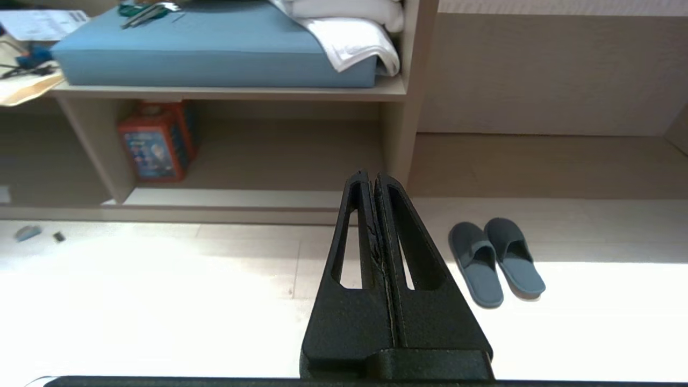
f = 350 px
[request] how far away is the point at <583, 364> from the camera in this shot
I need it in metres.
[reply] 0.754 m
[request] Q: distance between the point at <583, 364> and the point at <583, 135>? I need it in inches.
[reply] 40.6 in
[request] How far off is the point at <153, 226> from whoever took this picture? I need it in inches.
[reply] 40.8 in
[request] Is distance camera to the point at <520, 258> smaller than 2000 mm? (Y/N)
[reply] Y
